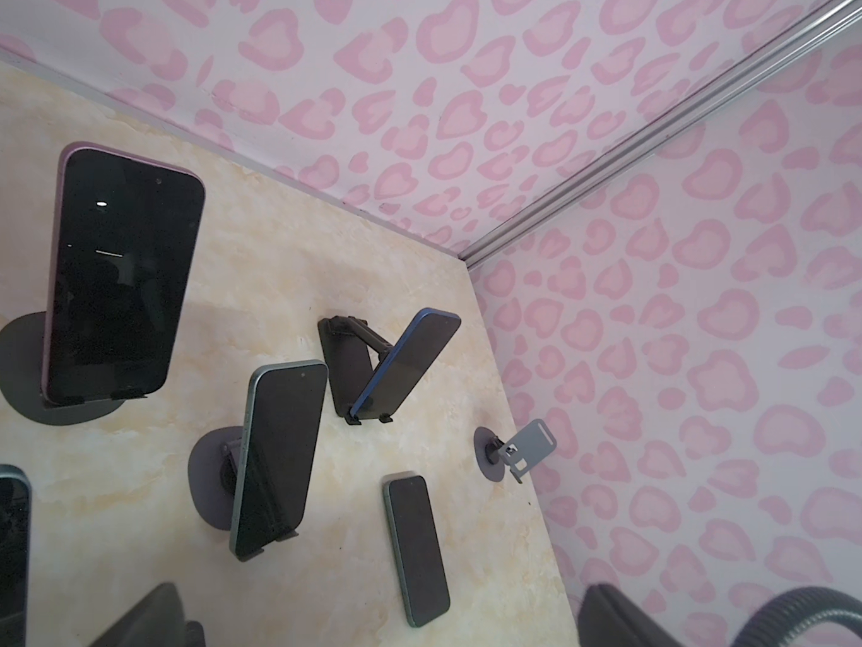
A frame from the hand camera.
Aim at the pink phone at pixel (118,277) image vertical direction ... up
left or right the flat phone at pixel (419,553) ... right
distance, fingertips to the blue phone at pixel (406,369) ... 14.4 inches
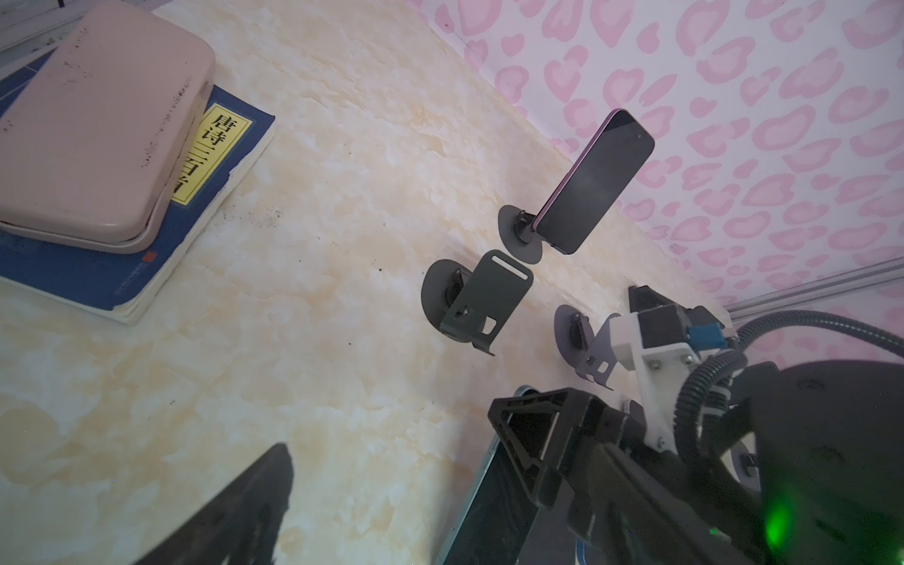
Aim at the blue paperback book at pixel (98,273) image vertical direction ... up
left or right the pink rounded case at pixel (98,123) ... left
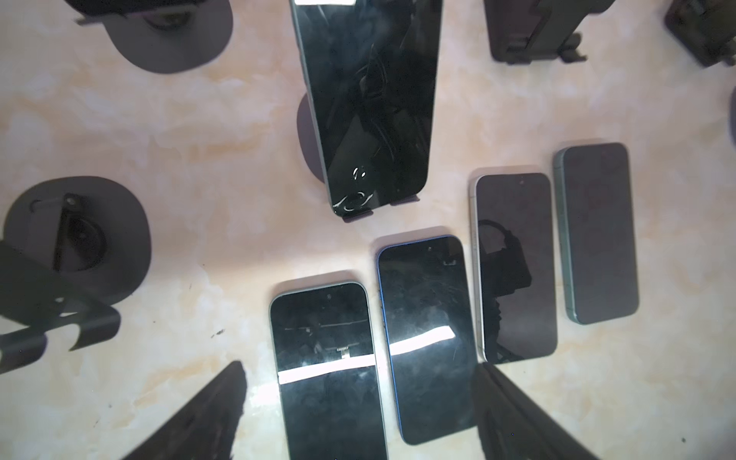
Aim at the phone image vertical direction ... up
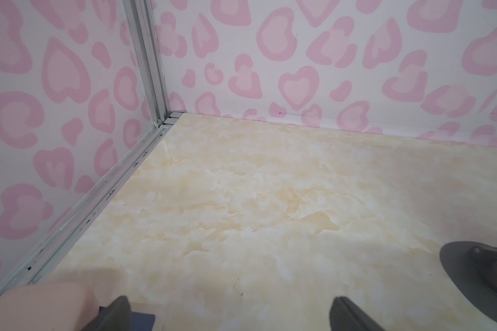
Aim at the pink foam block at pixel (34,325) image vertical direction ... down
